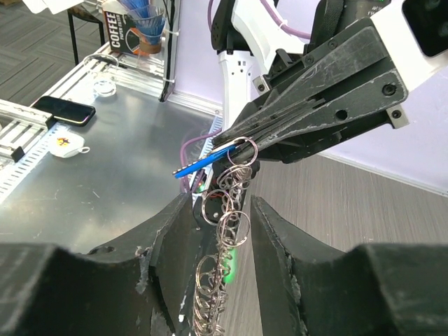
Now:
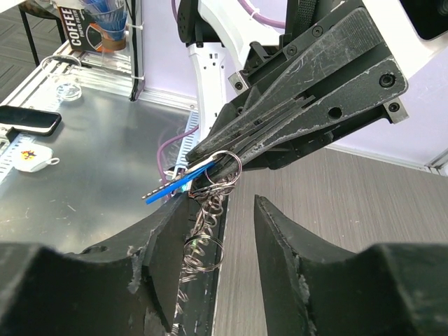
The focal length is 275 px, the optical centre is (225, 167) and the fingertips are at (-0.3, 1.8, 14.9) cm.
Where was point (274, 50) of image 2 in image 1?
[297, 57]
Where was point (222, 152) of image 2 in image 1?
[242, 138]
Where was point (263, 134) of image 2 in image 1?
[277, 127]
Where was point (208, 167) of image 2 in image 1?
[230, 149]
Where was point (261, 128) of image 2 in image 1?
[276, 122]
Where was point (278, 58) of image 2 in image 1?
[298, 65]
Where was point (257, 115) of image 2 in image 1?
[274, 111]
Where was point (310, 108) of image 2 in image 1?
[320, 108]
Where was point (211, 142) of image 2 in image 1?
[233, 130]
